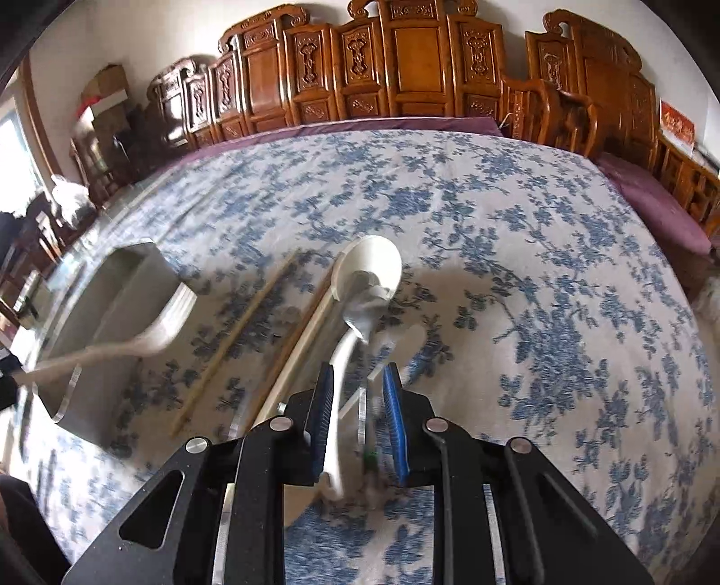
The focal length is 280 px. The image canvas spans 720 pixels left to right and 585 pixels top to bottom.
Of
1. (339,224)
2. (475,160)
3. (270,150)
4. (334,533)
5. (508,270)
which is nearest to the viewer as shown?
(334,533)

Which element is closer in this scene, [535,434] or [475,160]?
[535,434]

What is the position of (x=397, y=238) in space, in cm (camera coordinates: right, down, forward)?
(3.4, -5.8, 24.0)

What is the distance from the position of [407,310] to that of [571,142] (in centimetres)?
75.2

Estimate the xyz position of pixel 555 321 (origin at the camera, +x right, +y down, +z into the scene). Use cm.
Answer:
(14.3, 1.3, 16.4)

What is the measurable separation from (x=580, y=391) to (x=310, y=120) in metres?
1.297

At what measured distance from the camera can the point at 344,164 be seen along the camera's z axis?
366 millimetres

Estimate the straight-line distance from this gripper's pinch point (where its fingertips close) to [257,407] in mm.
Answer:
77

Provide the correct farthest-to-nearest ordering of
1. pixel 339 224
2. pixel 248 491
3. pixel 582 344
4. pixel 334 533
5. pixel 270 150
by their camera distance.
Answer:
pixel 270 150 > pixel 339 224 > pixel 582 344 > pixel 334 533 > pixel 248 491

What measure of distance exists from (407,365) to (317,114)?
4.002 feet

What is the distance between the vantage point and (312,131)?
0.901m

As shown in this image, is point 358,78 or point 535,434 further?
point 358,78

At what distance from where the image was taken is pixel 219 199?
369 millimetres

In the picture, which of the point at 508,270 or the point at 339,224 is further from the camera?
the point at 339,224

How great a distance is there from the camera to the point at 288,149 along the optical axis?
1.516ft

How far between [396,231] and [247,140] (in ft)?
3.786

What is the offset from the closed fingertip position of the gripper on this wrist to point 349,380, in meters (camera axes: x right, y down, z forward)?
(-0.006, 0.009, 0.034)

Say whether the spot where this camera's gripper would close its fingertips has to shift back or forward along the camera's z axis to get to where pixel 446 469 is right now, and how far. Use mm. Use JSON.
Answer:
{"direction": "back", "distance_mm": 69}

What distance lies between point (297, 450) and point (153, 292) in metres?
0.232

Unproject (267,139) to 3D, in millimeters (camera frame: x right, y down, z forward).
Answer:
(-375, -671, 948)

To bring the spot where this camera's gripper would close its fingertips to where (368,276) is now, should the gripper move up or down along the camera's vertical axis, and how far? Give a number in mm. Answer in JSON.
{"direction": "up", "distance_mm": 56}

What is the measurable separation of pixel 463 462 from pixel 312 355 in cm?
13.0

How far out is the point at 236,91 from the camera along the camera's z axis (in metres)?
0.976

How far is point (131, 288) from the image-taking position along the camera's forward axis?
0.603ft

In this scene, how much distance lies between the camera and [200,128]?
113.5 centimetres

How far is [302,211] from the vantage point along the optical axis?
29.4 cm

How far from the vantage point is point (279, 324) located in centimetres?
19.8
